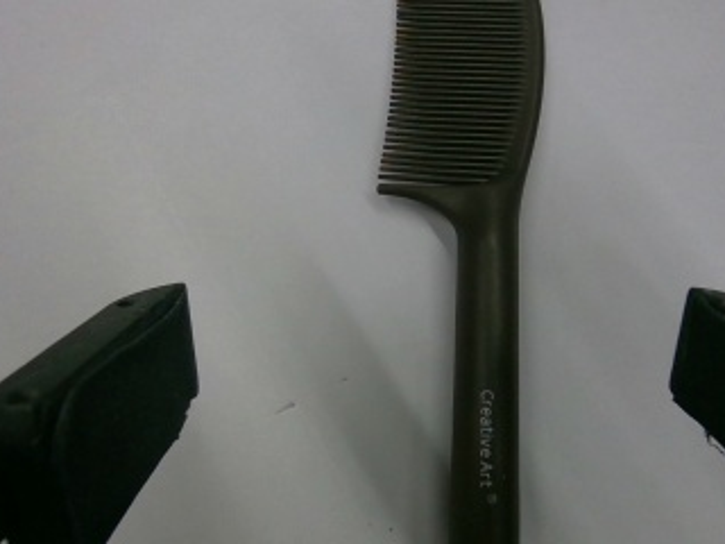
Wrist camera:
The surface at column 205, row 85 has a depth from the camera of 17.2 centimetres.
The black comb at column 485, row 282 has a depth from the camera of 14.3 centimetres.
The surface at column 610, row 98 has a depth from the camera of 16.7 centimetres.
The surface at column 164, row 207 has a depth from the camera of 16.4 centimetres.
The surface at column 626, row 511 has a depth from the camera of 14.2 centimetres.
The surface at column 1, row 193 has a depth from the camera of 16.7 centimetres.
